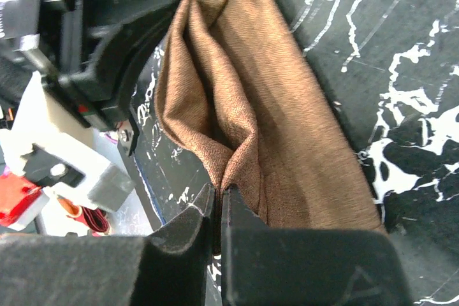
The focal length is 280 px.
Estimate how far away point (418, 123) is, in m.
0.122
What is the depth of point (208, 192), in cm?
12.5
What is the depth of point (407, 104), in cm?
12.4
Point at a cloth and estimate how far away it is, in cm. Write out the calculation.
Pixel: (243, 108)
Endpoints: (199, 157), (323, 94)
Size in the image = sqrt((323 - 199)^2 + (157 - 94)^2) = 139 px
Physical size: about 7.6 cm
Depth = focal length * physical size / size in the image = 280 * 7.6 / 139 = 15.3 cm
